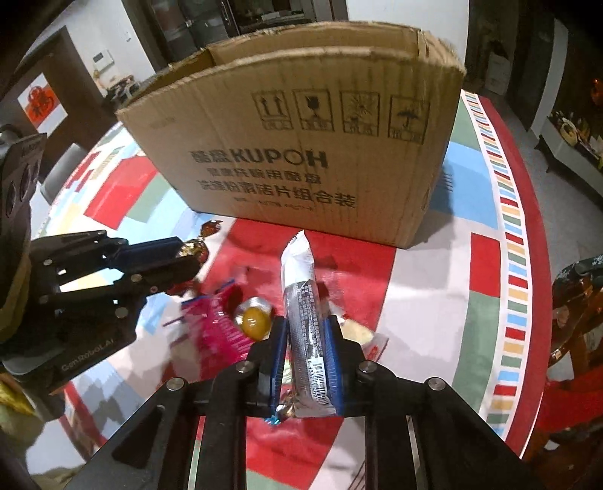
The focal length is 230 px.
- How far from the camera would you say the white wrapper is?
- 0.12 m
